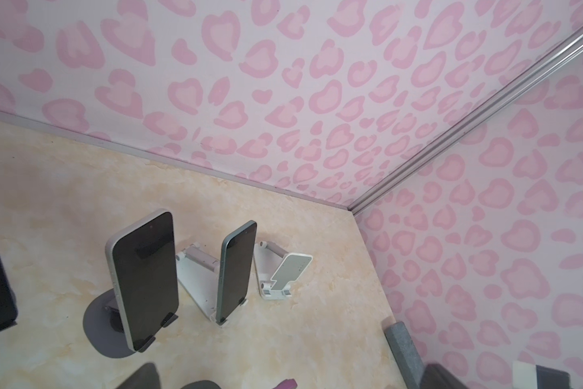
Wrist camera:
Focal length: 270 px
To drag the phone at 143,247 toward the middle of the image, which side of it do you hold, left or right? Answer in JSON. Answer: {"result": "right"}
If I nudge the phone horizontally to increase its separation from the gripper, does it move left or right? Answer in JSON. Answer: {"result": "left"}
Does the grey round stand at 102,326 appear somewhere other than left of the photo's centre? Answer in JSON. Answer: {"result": "no"}
